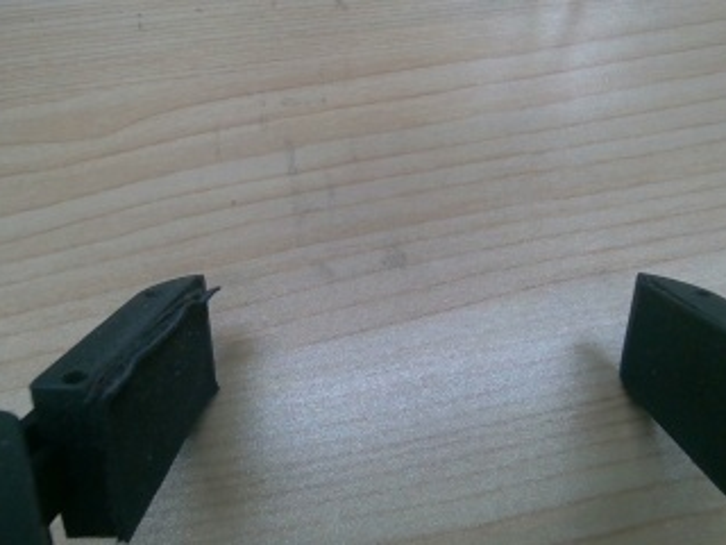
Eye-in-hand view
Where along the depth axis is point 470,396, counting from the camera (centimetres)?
Estimated at 10.7 centimetres.

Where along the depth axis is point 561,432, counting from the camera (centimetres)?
Estimated at 10.3 centimetres.

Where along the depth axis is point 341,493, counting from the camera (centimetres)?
Estimated at 9.8 centimetres.

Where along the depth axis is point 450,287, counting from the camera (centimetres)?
Estimated at 11.8 centimetres.

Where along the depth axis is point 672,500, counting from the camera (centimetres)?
Estimated at 9.7 centimetres.

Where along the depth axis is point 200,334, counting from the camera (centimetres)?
Estimated at 8.6 centimetres.

